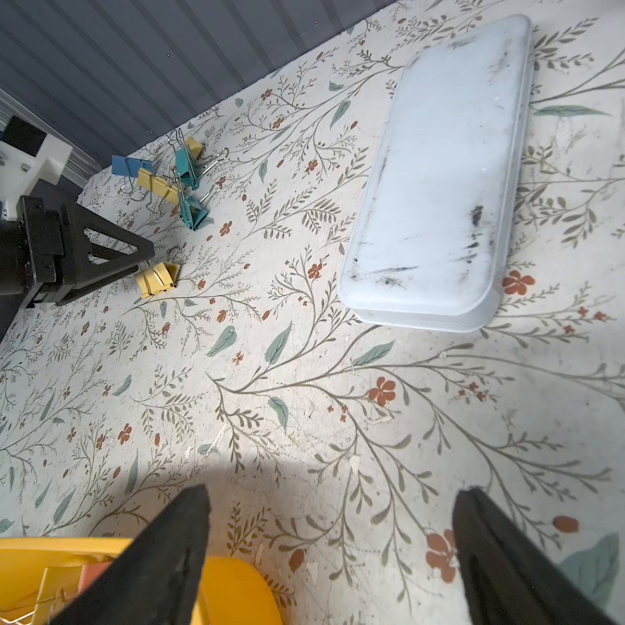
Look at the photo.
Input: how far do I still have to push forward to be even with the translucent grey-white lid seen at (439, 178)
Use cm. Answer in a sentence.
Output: Along the gripper's pointing direction, the translucent grey-white lid seen at (439, 178) lies ahead of the fingertips by 14.7 cm.
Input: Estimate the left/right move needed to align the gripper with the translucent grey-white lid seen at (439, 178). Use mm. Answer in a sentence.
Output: The TCP must translate sideways to align with the translucent grey-white lid seen at (439, 178), by 58 mm right.
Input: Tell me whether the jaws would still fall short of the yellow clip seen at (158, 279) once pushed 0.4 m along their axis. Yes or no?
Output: No
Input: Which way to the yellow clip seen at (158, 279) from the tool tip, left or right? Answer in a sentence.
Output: Measured against the claw, the yellow clip seen at (158, 279) lies left.
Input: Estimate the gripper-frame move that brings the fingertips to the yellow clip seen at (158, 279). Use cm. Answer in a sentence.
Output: The hand-frame displacement from the fingertips to the yellow clip seen at (158, 279) is 18.7 cm left, 5.3 cm down and 27.8 cm forward.
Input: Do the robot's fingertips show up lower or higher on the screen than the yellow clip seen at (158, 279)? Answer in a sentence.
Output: The robot's fingertips are lower in the photo.
